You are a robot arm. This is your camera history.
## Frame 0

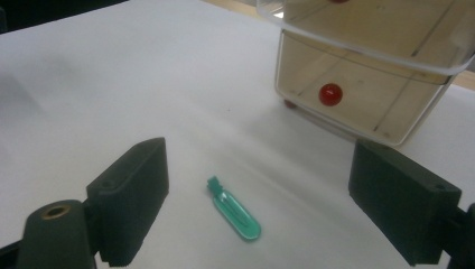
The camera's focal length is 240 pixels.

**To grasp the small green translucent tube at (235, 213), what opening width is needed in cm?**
1.5 centimetres.

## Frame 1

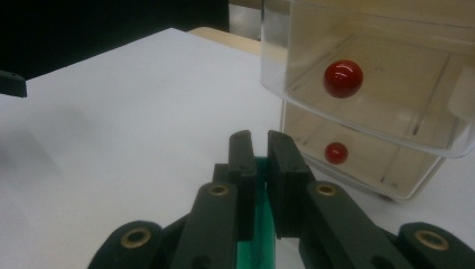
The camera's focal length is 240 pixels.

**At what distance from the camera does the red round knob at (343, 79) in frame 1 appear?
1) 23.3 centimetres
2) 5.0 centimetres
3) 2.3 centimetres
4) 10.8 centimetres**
4

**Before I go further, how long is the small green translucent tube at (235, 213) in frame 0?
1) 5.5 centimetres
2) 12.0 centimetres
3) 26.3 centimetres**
1

